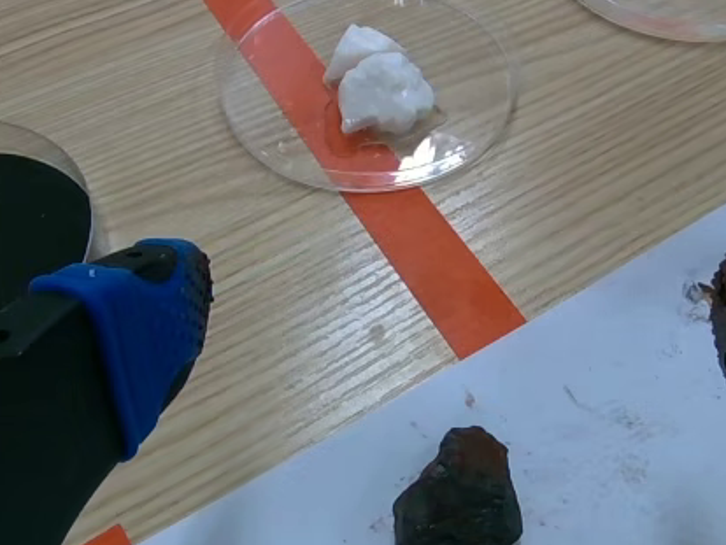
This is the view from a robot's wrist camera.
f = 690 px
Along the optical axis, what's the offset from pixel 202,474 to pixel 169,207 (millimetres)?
40 mm
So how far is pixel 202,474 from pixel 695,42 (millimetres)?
200 mm
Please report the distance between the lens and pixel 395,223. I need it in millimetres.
186 mm
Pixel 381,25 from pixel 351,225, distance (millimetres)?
83 mm
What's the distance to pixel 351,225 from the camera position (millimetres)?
186 mm
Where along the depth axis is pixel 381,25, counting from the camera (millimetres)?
230 mm
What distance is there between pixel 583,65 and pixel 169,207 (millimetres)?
135 mm
